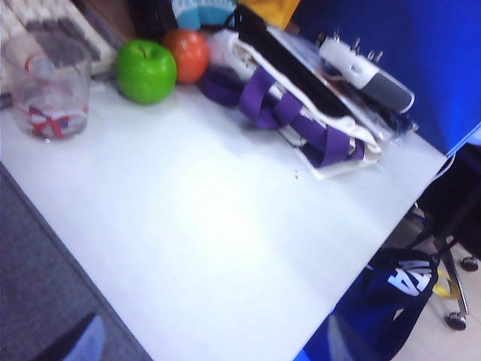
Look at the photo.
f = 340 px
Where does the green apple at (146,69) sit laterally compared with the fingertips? Approximately 12.1 cm left.
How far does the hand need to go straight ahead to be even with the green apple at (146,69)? Still 38.0 cm.
